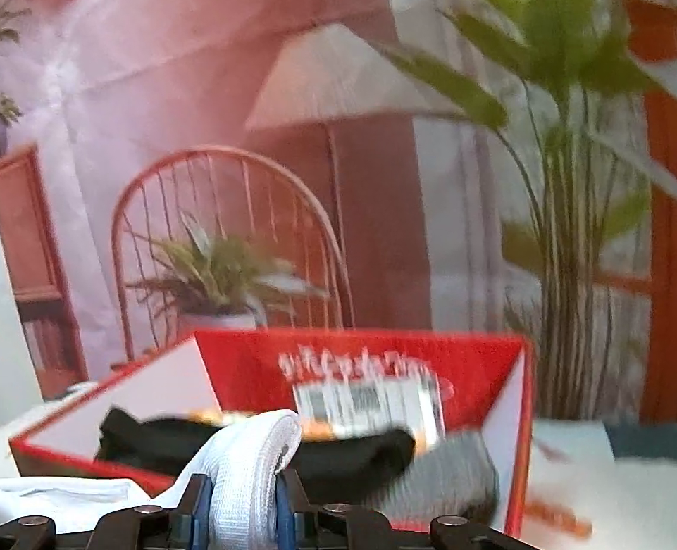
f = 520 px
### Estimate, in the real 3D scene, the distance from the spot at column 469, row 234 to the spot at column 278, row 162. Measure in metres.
0.265

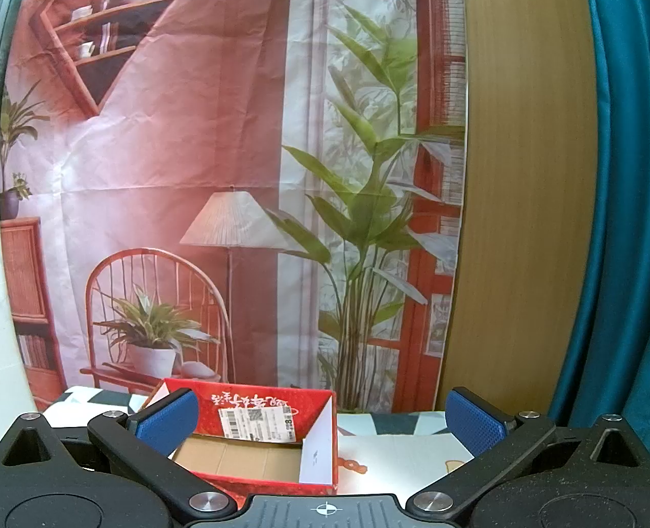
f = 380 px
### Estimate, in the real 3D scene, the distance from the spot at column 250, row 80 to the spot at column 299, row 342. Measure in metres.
0.602

